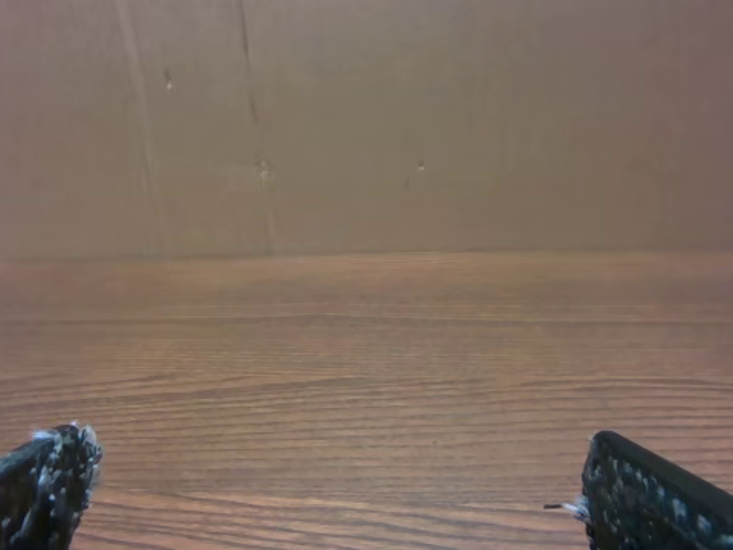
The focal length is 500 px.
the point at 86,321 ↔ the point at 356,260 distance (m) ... 0.313
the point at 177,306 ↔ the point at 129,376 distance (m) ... 0.125
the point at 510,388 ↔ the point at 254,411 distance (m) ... 0.199
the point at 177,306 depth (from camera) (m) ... 0.537
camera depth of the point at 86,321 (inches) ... 20.3
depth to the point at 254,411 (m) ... 0.377
